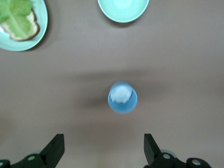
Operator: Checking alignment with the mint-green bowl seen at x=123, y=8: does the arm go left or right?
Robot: right
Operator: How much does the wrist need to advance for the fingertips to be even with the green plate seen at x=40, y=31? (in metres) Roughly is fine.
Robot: 0.25 m
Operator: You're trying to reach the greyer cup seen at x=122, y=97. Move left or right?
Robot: right
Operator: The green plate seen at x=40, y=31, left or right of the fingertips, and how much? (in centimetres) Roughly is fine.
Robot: 21 cm to the left
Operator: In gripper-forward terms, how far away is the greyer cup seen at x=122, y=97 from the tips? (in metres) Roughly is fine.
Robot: 0.28 m
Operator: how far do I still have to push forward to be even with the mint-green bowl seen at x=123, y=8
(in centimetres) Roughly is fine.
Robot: 25 cm
